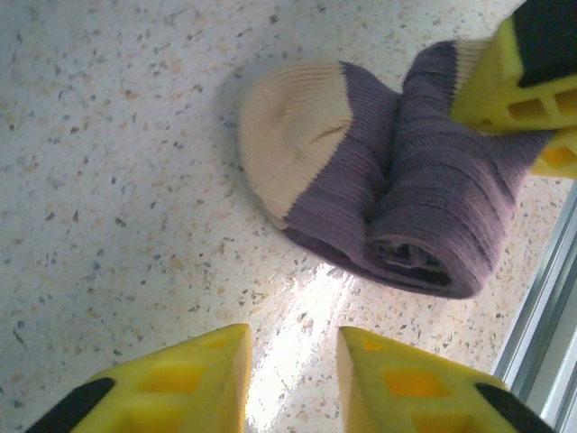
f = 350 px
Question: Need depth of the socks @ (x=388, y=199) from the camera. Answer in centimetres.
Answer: Around 13 centimetres.

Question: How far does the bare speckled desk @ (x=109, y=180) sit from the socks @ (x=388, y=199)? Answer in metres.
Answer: Around 0.10 metres.

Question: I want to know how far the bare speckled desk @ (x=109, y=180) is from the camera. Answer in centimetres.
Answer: Around 12 centimetres.

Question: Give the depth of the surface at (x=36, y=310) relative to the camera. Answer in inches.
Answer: Around 5 inches.

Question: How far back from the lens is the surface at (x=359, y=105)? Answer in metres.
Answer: Around 0.14 metres.

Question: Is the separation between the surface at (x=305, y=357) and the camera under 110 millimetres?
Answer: No.

